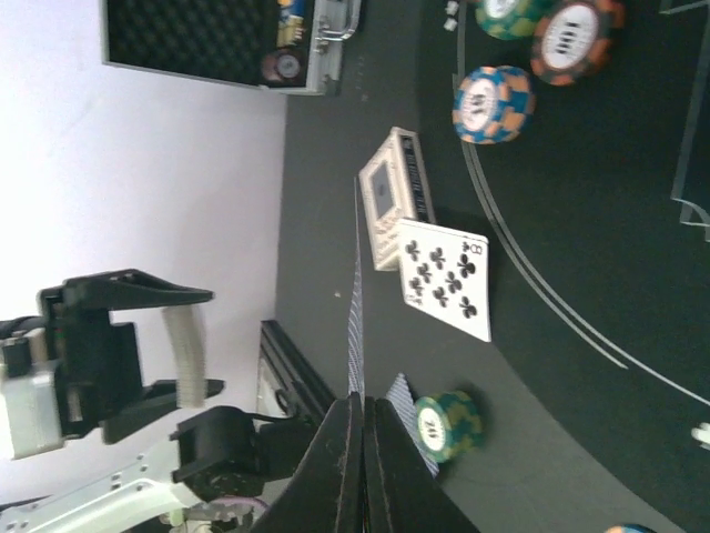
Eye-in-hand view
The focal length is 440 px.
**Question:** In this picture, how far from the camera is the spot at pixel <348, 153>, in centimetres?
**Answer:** 44.5 centimetres

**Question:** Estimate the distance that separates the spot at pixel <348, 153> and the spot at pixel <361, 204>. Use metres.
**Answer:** 0.064 metres

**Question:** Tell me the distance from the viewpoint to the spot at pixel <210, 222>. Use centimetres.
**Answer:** 71.0 centimetres

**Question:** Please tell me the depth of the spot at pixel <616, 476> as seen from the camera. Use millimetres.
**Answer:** 186 millimetres

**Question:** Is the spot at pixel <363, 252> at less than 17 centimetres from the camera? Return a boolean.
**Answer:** false

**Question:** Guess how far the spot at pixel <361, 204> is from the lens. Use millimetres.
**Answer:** 417 millimetres

